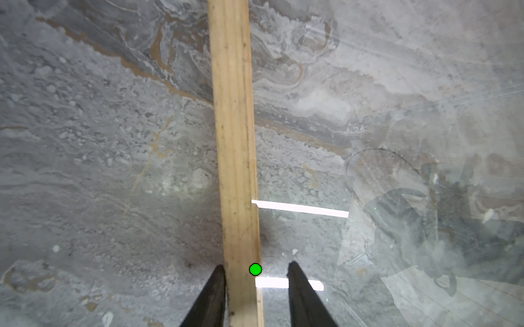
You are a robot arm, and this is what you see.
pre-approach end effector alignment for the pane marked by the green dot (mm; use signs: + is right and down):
[0, -8]
